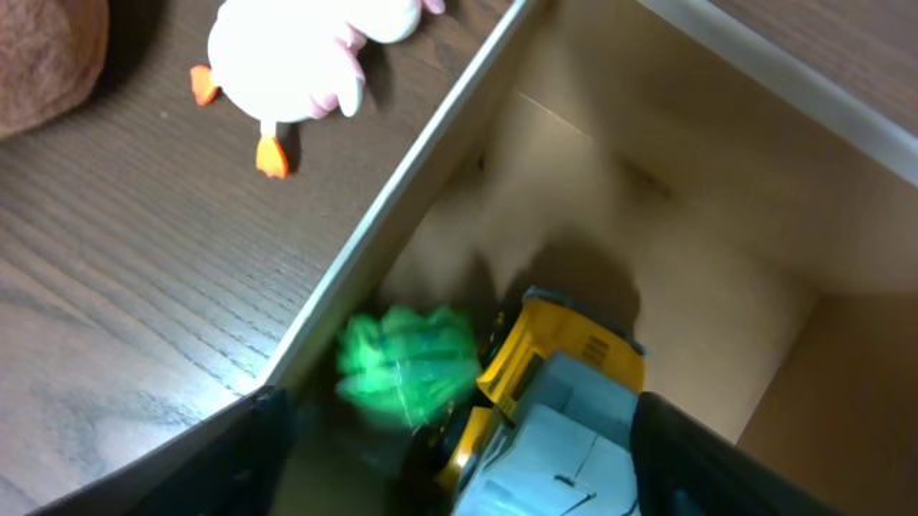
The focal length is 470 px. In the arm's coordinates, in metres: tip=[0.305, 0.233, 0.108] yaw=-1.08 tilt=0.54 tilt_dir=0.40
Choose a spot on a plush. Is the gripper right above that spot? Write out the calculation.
Plush: at (52, 29)
Going straight down, the gripper lands at: (444, 374)
Error right in the picture ≈ -0.144 m
Error up in the picture ≈ 0.123 m
Picture right, in the arm's axes = (cos(yaw), sin(yaw)) = (cos(-1.08), sin(-1.08)) = (0.471, -0.882)
Picture up, in the arm's axes = (-sin(yaw), cos(yaw)) = (0.882, 0.471)
Move = error right × picture right + error up × picture up = -0.144 × (0.471, -0.882) + 0.123 × (0.882, 0.471) = (0.041, 0.185) m
New position = tip + move = (0.305, 0.233) + (0.041, 0.185) = (0.346, 0.418) m
Length of the move = √(0.041² + 0.185²) = 0.189 m
Lined up (within 0.02 m)? 0.189 ≥ 0.02, so no
